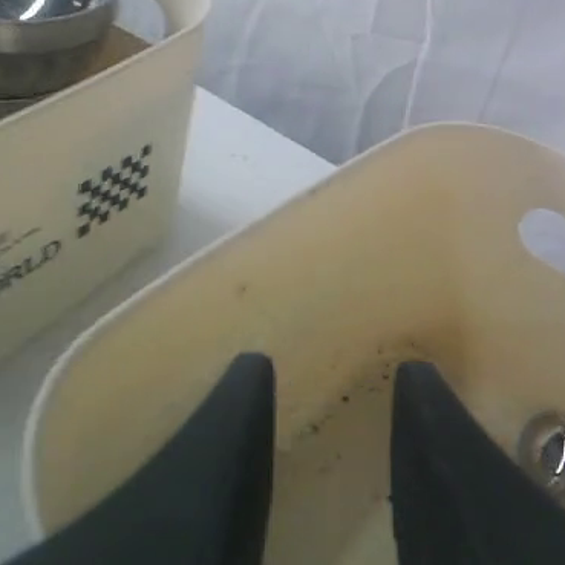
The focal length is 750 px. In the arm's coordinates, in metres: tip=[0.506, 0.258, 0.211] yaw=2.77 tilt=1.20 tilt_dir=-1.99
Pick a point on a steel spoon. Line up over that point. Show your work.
Steel spoon: pixel (562, 460)
Spot straight below the gripper: below the image
Offset right in the image ≈ 0.142 m
Offset up in the image ≈ 0.123 m
Image right, in the arm's axes = (cos(yaw), sin(yaw)) = (cos(2.77), sin(2.77)) = (-0.932, 0.363)
Image up, in the arm's axes = (-sin(yaw), cos(yaw)) = (-0.363, -0.932)
Move = offset right · image right + offset up · image up = 0.142 · (-0.932, 0.363) + 0.123 · (-0.363, -0.932) = (-0.177, -0.063) m
Goal = tip + move = (0.506, 0.258) + (-0.177, -0.063) = (0.329, 0.195) m
Distance to move = √((-0.177)² + (-0.063)²) = 0.188 m
Lined up before moving (within 0.02 m)? 0.188 ≥ 0.02, so no
